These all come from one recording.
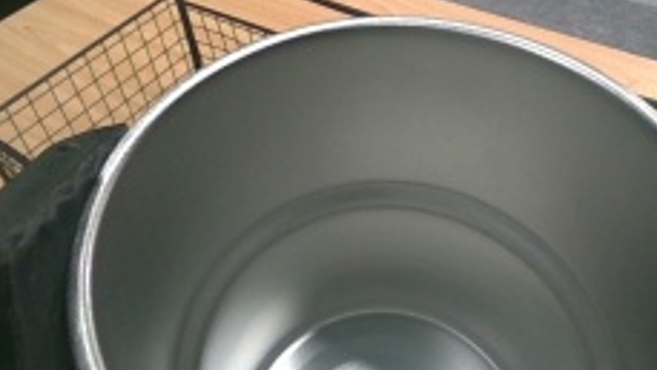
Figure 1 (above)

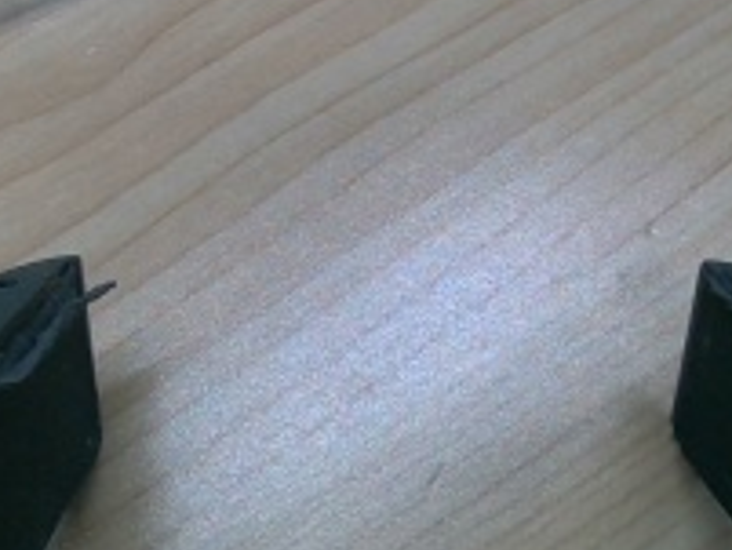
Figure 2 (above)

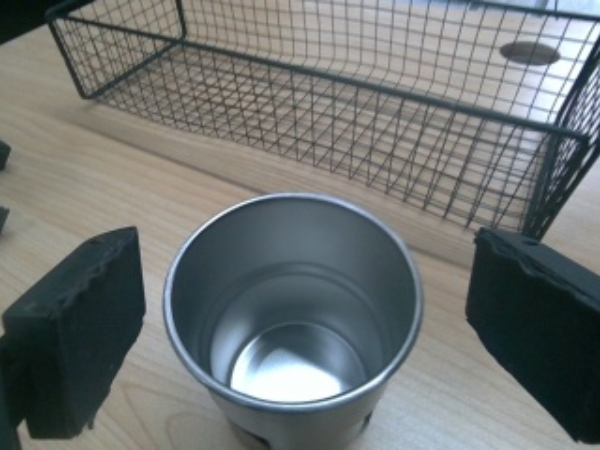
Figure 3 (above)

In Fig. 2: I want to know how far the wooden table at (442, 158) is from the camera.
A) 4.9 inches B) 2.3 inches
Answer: A) 4.9 inches
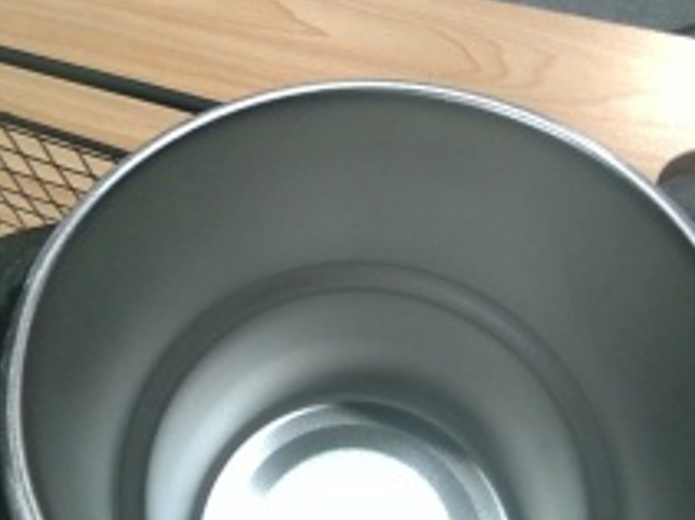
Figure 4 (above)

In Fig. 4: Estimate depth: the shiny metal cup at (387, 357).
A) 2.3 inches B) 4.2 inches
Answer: B) 4.2 inches
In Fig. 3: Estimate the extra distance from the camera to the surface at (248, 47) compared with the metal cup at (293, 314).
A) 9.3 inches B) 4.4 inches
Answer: A) 9.3 inches
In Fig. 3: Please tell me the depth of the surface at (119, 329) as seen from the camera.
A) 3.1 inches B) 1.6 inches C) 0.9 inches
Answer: A) 3.1 inches
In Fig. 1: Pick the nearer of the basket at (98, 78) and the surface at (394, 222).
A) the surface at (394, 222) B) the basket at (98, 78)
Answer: A) the surface at (394, 222)
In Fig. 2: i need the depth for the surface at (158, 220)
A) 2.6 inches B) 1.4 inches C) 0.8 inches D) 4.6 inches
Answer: D) 4.6 inches
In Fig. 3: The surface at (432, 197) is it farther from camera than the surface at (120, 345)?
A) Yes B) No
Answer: A) Yes
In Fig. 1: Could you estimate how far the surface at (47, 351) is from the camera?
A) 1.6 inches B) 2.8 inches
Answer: B) 2.8 inches
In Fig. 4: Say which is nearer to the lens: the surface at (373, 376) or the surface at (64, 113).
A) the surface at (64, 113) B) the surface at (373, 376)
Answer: B) the surface at (373, 376)
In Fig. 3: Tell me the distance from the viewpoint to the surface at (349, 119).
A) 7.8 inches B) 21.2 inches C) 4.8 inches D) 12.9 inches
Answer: D) 12.9 inches
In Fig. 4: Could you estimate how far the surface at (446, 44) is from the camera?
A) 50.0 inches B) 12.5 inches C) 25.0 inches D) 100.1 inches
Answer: B) 12.5 inches
